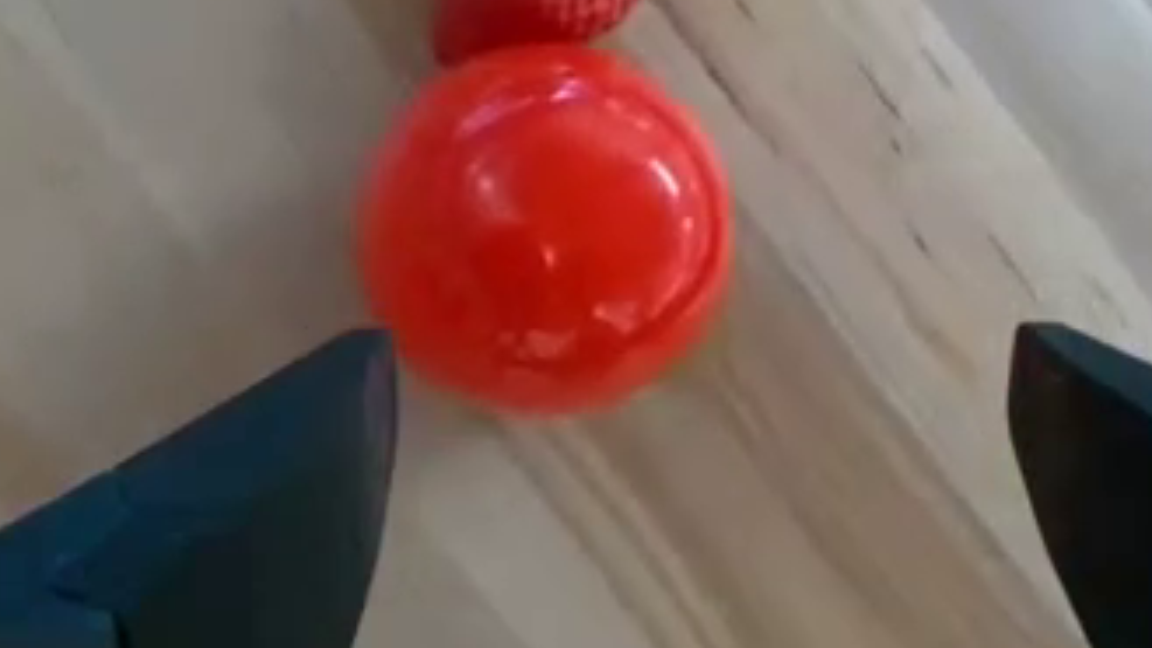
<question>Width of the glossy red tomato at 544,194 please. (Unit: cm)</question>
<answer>5.2 cm</answer>
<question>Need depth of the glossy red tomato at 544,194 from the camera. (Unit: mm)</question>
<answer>150 mm</answer>
